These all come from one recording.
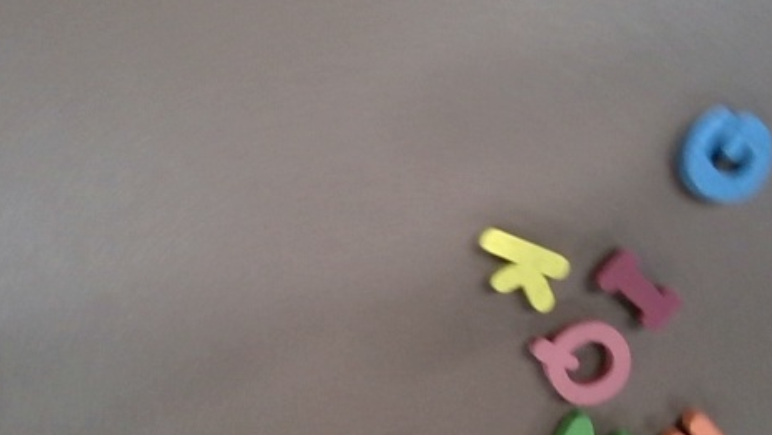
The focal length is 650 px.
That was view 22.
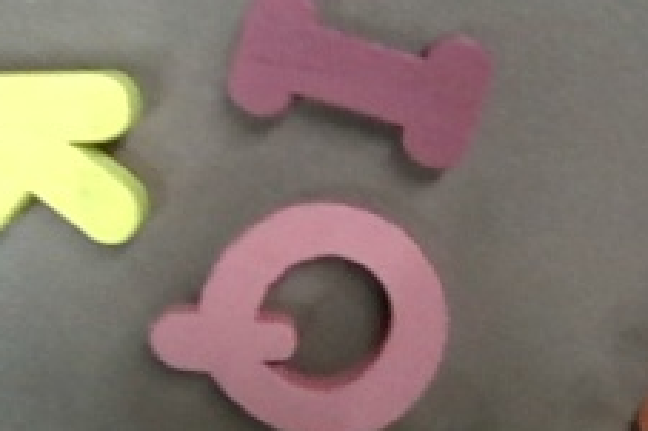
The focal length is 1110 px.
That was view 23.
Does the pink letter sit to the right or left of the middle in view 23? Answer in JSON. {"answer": "left"}
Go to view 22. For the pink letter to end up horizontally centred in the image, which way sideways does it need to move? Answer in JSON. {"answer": "left"}
